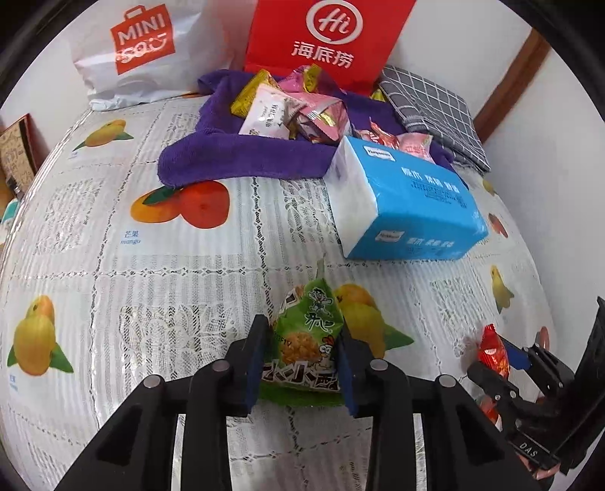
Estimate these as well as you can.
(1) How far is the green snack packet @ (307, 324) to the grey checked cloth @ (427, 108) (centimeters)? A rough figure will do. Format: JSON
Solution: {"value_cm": 50}
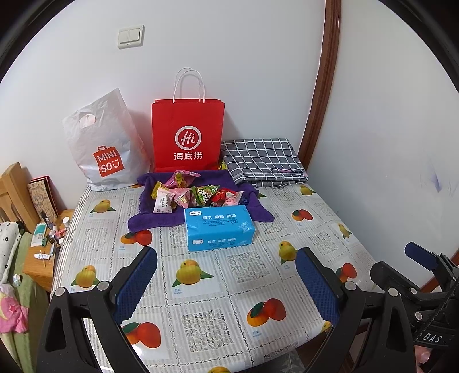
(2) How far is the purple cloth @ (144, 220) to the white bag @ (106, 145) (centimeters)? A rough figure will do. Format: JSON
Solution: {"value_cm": 26}
